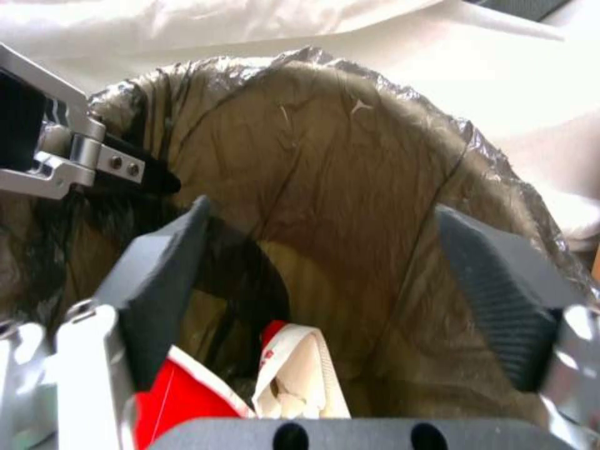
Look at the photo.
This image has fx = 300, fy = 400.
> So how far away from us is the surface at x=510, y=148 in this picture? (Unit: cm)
39.4 centimetres
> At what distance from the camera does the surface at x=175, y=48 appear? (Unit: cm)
29.6 centimetres
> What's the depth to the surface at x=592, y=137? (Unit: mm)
409 millimetres
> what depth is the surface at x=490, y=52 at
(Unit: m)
0.385 metres
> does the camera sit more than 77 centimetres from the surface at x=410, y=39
no
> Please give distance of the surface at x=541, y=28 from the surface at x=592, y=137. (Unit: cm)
13.4 centimetres
